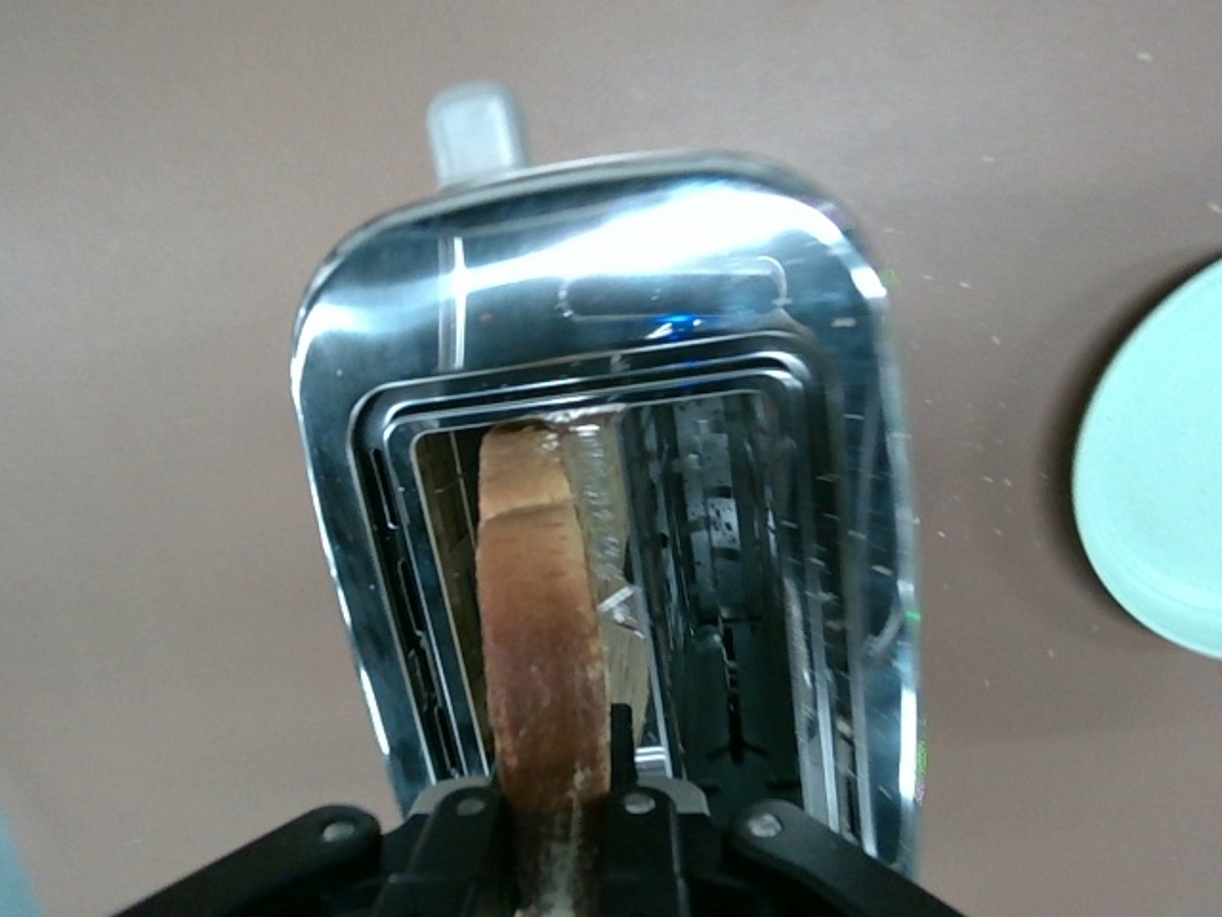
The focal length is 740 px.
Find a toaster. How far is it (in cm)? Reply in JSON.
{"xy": [676, 310], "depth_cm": 16.7}
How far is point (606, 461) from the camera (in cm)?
18.2
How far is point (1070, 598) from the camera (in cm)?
36.8
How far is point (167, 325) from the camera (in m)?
0.375
